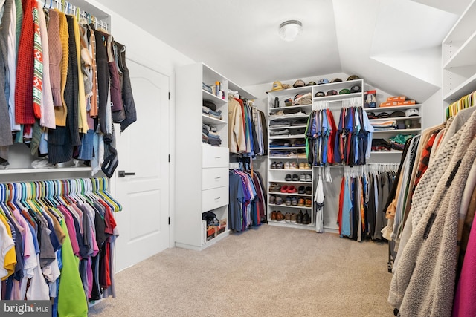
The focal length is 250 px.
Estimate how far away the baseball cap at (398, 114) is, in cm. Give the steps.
Endpoints: (389, 114), (405, 113)
True span ≈ 21.1 cm
Span in pixels = sqrt((405 - 389)^2 + (114 - 113)^2) = 16 px
Distance = focal length * true span / span in pixels = 250 * 21.1 / 16 = 329.7 cm
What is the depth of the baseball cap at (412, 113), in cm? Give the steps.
Endpoints: (405, 113), (419, 112)
True span ≈ 18.7 cm
Span in pixels = sqrt((419 - 405)^2 + (113 - 112)^2) = 14 px
Distance = focal length * true span / span in pixels = 250 * 18.7 / 14 = 333.9 cm
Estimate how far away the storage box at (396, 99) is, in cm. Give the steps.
Endpoints: (386, 99), (406, 98)
True span ≈ 26.9 cm
Span in pixels = sqrt((406 - 386)^2 + (99 - 98)^2) = 20 px
Distance = focal length * true span / span in pixels = 250 * 26.9 / 20 = 336.2 cm
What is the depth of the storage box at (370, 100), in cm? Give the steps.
Endpoints: (370, 90), (370, 108)
True span ≈ 25.3 cm
Span in pixels = 108 - 90 = 18 px
Distance = focal length * true span / span in pixels = 250 * 25.3 / 18 = 351.4 cm
